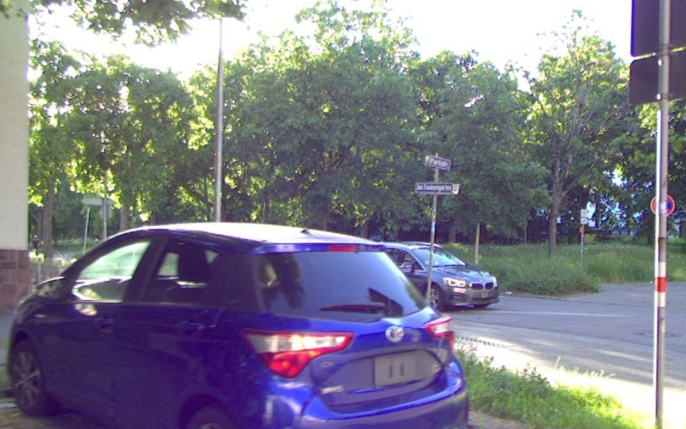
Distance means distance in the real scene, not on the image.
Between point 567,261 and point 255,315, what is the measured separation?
27433 mm

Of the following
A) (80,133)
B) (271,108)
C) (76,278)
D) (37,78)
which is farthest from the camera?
(271,108)

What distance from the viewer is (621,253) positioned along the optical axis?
33436 millimetres

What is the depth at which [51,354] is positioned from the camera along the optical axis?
5244 mm

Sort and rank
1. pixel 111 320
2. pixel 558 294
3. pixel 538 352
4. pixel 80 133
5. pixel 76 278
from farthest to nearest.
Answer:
pixel 80 133
pixel 558 294
pixel 538 352
pixel 76 278
pixel 111 320

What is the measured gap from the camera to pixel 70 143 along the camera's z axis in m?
24.6

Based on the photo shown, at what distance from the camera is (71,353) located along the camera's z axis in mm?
4949

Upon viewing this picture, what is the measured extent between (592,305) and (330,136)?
51.2ft

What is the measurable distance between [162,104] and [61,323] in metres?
21.4

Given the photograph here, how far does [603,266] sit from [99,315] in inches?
1048

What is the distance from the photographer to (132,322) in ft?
14.4

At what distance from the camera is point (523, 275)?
23.9 m

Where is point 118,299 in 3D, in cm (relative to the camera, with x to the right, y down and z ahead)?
(-143, 52, 466)

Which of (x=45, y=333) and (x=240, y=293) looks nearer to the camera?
(x=240, y=293)

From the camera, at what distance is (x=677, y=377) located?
8.41 metres

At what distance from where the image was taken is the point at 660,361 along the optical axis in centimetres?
964

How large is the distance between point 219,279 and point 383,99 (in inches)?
1177

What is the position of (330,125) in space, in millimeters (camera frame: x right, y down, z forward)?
(-565, -3700, 32282)

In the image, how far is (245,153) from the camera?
4068 cm

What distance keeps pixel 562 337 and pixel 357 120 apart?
21.4m

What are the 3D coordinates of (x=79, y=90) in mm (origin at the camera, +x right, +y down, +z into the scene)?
(-9279, -4197, 25867)

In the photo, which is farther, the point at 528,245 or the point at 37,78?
the point at 528,245

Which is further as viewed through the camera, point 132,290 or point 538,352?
point 538,352
